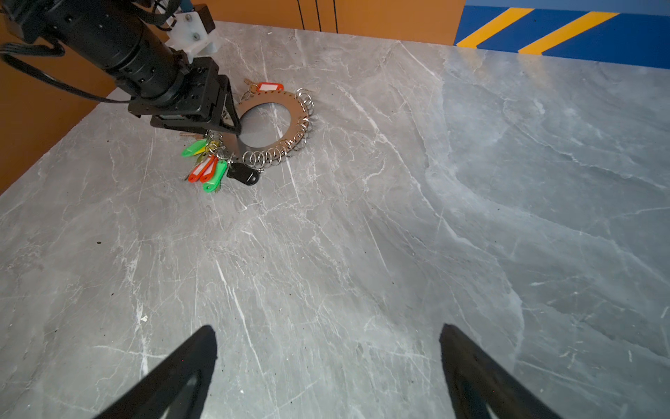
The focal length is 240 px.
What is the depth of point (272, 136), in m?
0.348
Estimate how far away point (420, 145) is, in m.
0.297
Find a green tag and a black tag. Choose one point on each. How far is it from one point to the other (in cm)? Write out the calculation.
Green tag: pixel (210, 185), depth ≈ 31.7 cm
Black tag: pixel (240, 172), depth ≈ 32.2 cm
Offset across the image ≈ 4.3 cm
Depth offset = 32.2 − 31.7 = 0.5 cm
Distance = √(offset across the image² + depth offset²) = √(4.3² + 0.5²) = 4.3 cm
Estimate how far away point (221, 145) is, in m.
0.342
